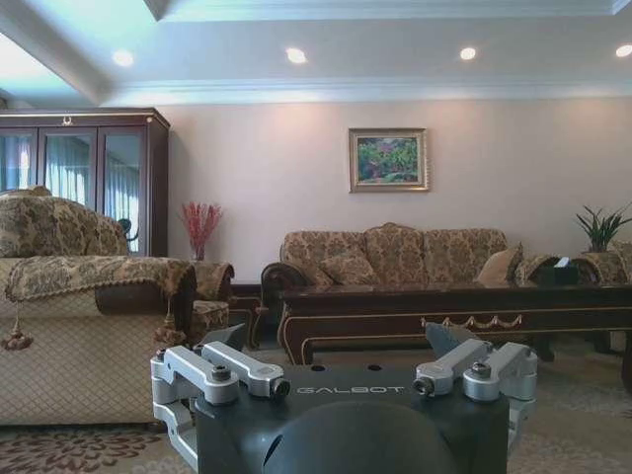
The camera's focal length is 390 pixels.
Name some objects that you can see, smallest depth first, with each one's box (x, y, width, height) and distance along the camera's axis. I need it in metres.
1. brown floral sofa: [0, 191, 232, 234]; 1.437 m
2. patterned carpet: [0, 339, 632, 135]; 1.482 m
3. dark wood side table: [278, 283, 354, 110]; 1.691 m
4. dark tissue box: [538, 266, 41, 20]; 1.927 m
5. dark wood side table: [229, 282, 33, 68]; 2.923 m
6. patterned throw pillow: [300, 265, 34, 21]; 2.999 m
7. patterned throw pillow: [476, 243, 47, 41]; 3.085 m
8. patterned throw pillow: [320, 249, 60, 35]; 3.245 m
9. dark wood cabinet: [0, 109, 170, 147]; 3.436 m
10. brown floral sofa: [262, 223, 295, 98]; 3.486 m
11. green potted plant: [576, 202, 56, 51]; 3.557 m
12. red dried plant: [182, 201, 41, 59]; 3.639 m
13. framed landscape painting: [349, 128, 80, 65]; 3.855 m

